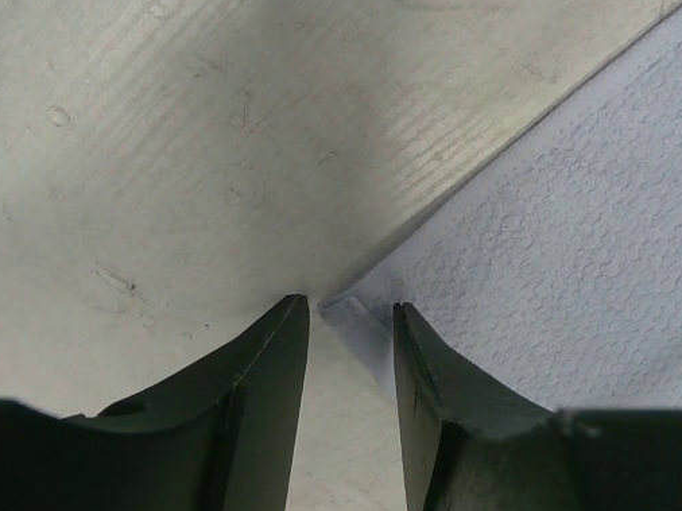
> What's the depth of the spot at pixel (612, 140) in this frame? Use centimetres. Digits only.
13.5
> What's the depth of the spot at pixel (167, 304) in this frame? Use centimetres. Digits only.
15.0
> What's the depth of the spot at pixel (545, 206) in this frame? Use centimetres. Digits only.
14.3
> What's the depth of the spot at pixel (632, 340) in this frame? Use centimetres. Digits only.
16.6
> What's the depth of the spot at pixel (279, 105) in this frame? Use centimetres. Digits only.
12.7
